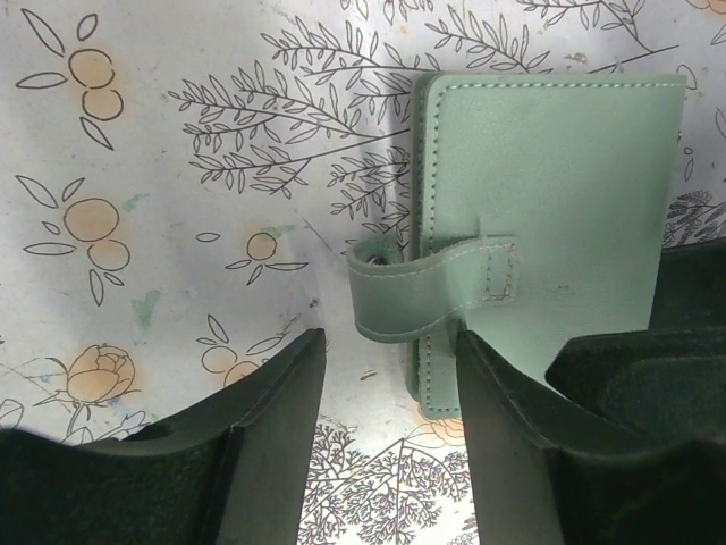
[request] Tell me the distance from the viewpoint to the spot at pixel (64, 392). Report lengths in m.
[reply] 0.141m
[request] Give me the depth of the spot at pixel (705, 361). Report lengths in m.
[reply] 0.091m
[request] What is the depth value of the spot at pixel (469, 341) (m)?
[reply] 0.128m
[request] Is distance camera to the spot at pixel (531, 143) smaller than 0.084m? Yes or no?
[reply] no
[request] Give me the range from the camera to the spot at pixel (501, 282). Report lengths in m.
[reply] 0.142m
